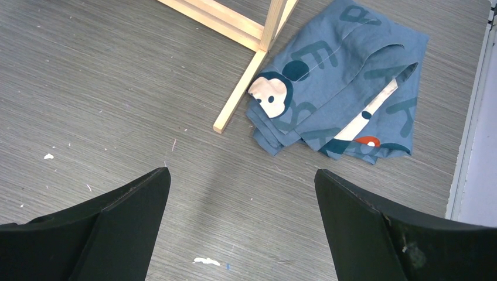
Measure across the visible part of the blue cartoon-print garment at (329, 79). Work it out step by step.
Real span ≈ 21.7 cm
Opposite edges: (263, 70), (417, 93)
Span in the image = √((417 - 263)² + (93 - 70)²) = 156 px
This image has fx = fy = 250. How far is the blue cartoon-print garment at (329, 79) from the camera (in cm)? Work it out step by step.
Distance = focal length × real span / span in the image = 250 × 21.7 / 156 = 34.8 cm
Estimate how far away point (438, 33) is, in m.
0.407
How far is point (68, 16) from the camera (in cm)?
35.3
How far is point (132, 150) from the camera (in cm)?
32.4
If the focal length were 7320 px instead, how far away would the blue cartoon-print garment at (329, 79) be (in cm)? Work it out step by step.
Distance = focal length × real span / span in the image = 7320 × 21.7 / 156 = 1018.2 cm
